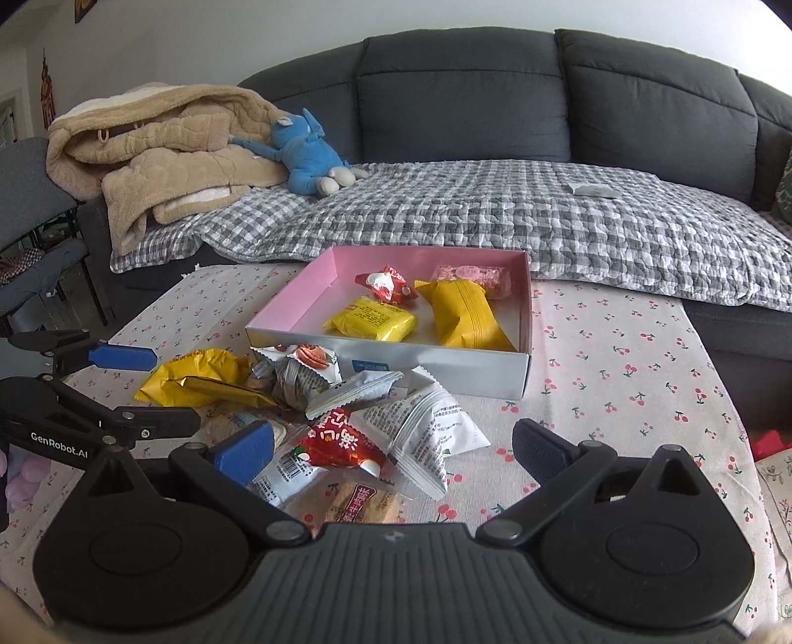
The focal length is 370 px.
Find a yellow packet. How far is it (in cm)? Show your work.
Position in the image: (466, 323)
Edge pixels: (436, 331), (488, 303)
Apparent span = √((488 - 436)² + (331 - 303)²) = 59 px
Physical span ≈ 5.3 cm
Distance = focal length · physical span / apparent span = 370 · 5.3 / 59 = 33.2 cm
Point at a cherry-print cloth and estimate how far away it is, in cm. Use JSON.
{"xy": [622, 372], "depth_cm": 28.4}
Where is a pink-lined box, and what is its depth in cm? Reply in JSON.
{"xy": [295, 316], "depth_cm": 40.8}
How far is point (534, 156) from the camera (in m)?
0.785
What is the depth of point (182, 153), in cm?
77.9
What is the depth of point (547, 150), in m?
0.777
